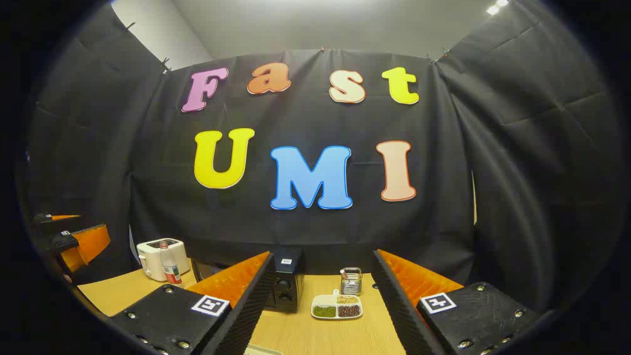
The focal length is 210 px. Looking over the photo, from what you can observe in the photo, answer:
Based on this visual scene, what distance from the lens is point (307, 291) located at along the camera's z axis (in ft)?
2.058

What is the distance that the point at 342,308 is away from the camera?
0.486 metres

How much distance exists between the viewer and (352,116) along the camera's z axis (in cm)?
89.0

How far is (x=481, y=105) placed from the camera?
2.207 feet

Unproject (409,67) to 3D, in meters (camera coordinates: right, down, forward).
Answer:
(0.568, -0.751, 0.943)

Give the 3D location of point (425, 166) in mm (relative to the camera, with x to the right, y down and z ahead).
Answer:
(521, -55, 843)

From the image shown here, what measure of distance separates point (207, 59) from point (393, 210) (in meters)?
3.241

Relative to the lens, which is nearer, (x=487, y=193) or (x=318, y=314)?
(x=318, y=314)

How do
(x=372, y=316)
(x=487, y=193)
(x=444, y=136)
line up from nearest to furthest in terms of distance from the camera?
(x=372, y=316)
(x=487, y=193)
(x=444, y=136)

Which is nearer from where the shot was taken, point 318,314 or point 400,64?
point 318,314

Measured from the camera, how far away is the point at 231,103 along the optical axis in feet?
3.027

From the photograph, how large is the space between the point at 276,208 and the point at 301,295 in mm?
422

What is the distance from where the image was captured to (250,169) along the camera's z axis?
0.866m

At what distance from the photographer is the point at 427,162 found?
33.34 inches

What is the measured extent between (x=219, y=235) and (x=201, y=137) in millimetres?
567

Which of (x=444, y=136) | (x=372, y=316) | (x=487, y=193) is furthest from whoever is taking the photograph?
(x=444, y=136)

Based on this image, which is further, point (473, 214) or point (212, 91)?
point (212, 91)

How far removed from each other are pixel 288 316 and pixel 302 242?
0.390 m

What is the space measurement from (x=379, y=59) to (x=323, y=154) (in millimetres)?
770

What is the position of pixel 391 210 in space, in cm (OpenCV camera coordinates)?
(33.0, 16.5, 81.7)

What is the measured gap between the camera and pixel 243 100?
92.2 centimetres

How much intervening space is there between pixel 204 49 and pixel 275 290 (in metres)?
3.340

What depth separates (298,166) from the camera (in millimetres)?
855
